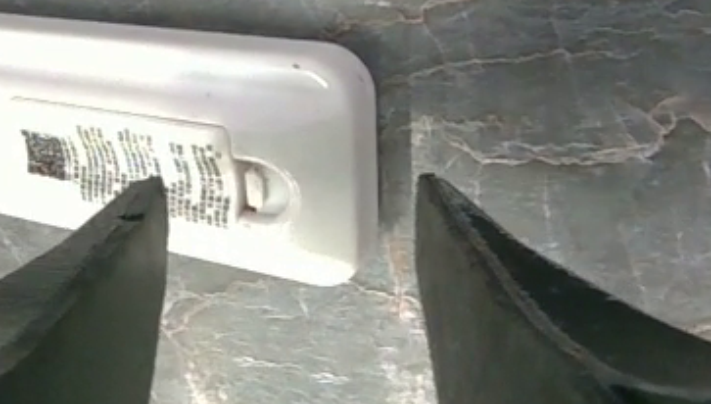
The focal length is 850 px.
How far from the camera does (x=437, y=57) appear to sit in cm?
15.9

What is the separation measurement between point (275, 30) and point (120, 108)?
0.114 ft

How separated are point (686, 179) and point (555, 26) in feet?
0.115

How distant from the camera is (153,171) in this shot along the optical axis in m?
0.169

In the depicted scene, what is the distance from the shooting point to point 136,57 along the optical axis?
6.27 inches

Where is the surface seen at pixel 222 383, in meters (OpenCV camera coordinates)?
(-0.035, 0.046, 0.224)

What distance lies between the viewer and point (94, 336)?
95 millimetres

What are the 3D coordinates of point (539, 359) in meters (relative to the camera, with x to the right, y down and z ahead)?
(0.016, 0.013, 0.077)

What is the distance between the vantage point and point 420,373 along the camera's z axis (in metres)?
0.196

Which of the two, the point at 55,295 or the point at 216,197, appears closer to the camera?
the point at 55,295

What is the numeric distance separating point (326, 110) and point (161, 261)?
4.0 centimetres

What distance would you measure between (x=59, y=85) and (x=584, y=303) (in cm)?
11.9

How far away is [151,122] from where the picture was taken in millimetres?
162

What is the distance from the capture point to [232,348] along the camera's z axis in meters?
0.216

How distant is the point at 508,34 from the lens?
0.498 feet

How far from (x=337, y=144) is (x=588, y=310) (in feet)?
0.242

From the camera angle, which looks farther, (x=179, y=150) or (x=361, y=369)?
(x=361, y=369)

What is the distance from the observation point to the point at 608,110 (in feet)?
0.498

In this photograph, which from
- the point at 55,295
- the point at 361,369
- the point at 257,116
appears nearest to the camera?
the point at 55,295

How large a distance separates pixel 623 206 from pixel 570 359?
0.297 feet

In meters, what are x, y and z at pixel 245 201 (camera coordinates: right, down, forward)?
(-0.022, 0.000, 0.168)

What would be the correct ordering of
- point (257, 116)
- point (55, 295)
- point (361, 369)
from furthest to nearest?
point (361, 369)
point (257, 116)
point (55, 295)
